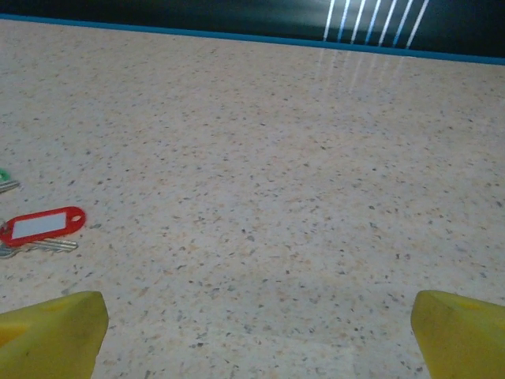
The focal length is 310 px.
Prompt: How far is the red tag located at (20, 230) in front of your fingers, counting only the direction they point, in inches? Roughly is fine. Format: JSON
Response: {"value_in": 4}

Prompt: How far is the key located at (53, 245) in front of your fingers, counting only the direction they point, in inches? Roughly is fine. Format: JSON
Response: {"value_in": 3}

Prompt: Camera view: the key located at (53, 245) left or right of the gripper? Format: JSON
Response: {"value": "left"}

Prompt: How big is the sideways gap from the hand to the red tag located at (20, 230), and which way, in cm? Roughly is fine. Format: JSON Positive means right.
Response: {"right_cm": -15}

